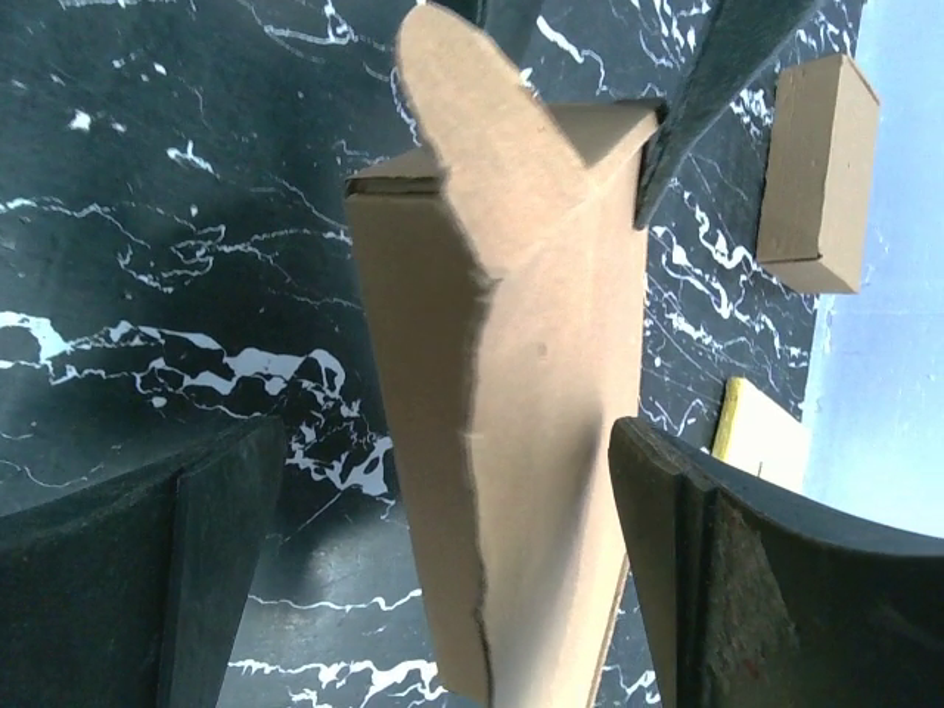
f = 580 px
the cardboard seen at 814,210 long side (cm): 20
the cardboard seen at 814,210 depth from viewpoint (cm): 46
